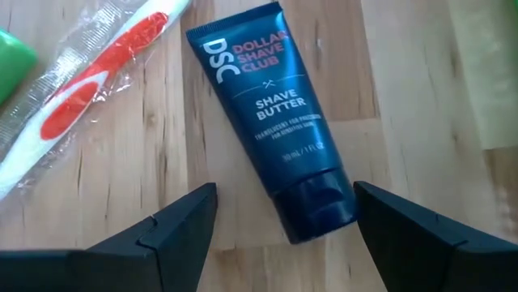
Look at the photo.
Which direction, right or left in the image, do you nudge the navy tube to move it nearer the green bottle at 19,57?
Left.
Stitching this image onto the right end of a panorama, would the green bottle at 19,57 sit nearer the stitch line than the far edge?
Yes.
